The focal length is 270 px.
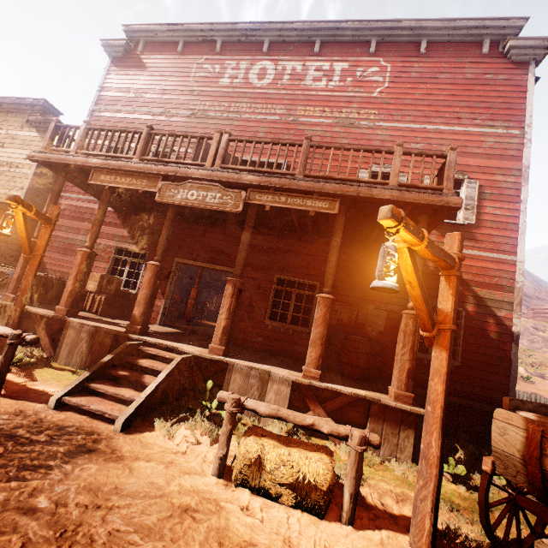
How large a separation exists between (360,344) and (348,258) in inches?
112

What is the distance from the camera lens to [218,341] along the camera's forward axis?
5719mm

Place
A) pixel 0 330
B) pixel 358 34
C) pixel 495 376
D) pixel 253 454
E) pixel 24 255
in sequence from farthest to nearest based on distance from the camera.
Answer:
1. pixel 358 34
2. pixel 495 376
3. pixel 24 255
4. pixel 0 330
5. pixel 253 454

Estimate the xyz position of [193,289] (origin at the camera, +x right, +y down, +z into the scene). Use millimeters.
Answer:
(-3712, 734, 12703)

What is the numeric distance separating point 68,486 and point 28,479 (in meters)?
0.37

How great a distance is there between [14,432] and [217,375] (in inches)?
123

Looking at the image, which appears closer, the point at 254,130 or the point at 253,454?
the point at 253,454

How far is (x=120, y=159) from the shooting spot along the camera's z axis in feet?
21.4

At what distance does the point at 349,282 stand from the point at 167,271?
603cm

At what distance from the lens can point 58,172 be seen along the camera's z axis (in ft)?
24.7

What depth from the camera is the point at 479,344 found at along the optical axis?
7328 mm

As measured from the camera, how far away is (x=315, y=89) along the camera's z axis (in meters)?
9.88

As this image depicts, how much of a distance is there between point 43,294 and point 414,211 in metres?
10.3

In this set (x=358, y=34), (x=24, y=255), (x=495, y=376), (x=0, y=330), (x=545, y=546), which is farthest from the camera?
(x=358, y=34)

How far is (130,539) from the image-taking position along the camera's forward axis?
2182 mm

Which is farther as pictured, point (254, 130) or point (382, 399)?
point (254, 130)

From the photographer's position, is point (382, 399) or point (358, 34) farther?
point (358, 34)

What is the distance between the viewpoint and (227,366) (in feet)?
18.2

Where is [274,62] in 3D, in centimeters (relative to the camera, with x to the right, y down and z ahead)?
(2, -805, 1045)

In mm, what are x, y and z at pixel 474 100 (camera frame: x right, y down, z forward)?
(6424, -5547, 8766)

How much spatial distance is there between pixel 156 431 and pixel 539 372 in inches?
1371

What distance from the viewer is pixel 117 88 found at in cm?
1158

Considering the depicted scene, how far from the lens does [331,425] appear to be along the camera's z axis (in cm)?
321
